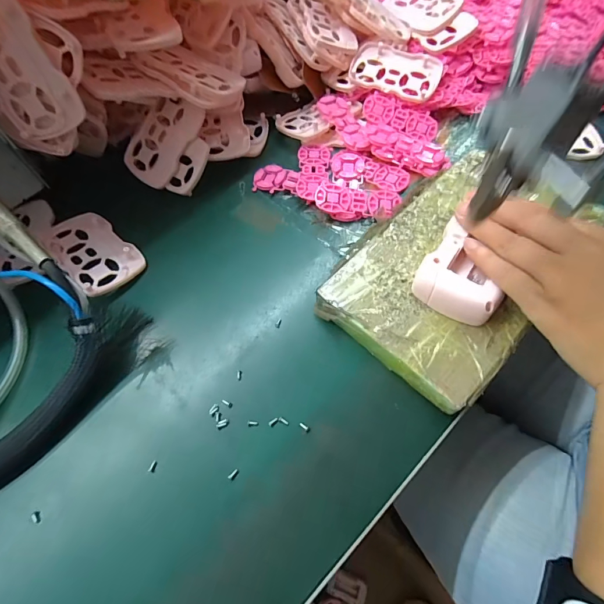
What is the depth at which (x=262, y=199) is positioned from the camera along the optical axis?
33.0 centimetres

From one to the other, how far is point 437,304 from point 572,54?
346mm

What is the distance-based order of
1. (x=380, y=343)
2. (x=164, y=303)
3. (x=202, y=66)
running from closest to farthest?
(x=380, y=343), (x=164, y=303), (x=202, y=66)

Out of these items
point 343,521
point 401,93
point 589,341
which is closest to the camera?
point 589,341

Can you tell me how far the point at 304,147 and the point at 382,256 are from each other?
15.7 cm

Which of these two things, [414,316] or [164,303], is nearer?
[414,316]

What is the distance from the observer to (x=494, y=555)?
0.273 meters

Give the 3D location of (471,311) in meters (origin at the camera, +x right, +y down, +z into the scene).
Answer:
(0.106, 0.006, 0.222)

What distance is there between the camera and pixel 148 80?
30.4 cm

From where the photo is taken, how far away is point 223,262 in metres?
0.298

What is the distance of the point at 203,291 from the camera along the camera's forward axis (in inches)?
11.17

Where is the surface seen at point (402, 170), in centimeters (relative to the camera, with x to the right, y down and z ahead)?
(9.3, -12.2, 32.9)

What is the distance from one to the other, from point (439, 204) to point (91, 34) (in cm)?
30.3

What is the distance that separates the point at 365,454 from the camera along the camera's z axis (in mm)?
220

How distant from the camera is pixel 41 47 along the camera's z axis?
23.8cm

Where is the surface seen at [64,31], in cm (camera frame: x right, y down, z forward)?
(-15.9, -18.0, 23.7)

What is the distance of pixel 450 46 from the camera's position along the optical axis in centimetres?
37.0

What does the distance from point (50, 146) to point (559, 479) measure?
50.2cm

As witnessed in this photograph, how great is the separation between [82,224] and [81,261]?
43 millimetres

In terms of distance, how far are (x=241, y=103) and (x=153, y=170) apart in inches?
4.26

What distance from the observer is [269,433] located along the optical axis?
0.226m

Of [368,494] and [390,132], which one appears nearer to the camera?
[368,494]

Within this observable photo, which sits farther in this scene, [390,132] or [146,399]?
[390,132]
